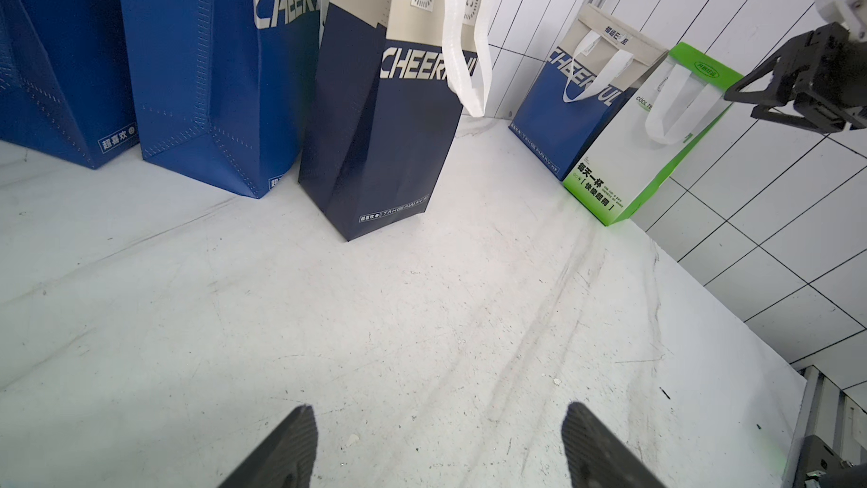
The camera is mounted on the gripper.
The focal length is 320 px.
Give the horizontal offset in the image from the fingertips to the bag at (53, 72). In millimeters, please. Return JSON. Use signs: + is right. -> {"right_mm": -272}
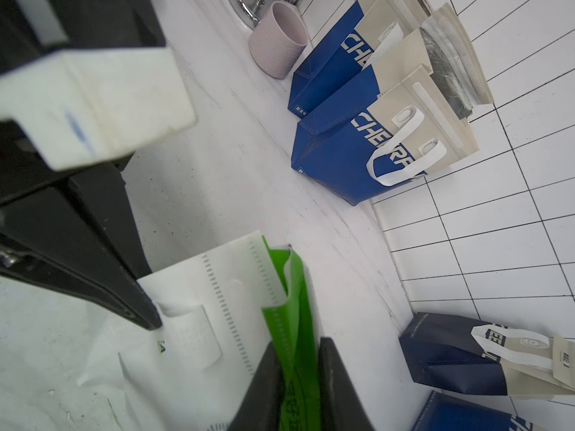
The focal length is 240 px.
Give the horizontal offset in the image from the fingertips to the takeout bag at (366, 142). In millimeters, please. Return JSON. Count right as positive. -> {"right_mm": 106}
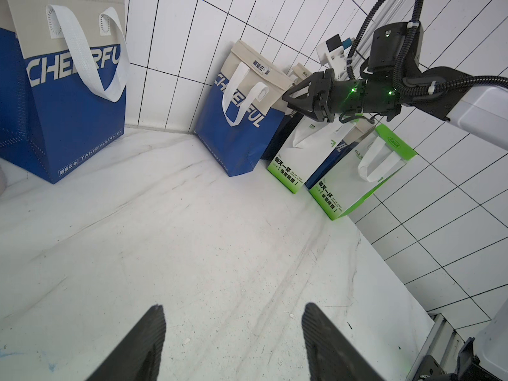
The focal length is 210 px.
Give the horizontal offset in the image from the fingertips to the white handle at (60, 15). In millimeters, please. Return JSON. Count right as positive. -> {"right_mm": -198}
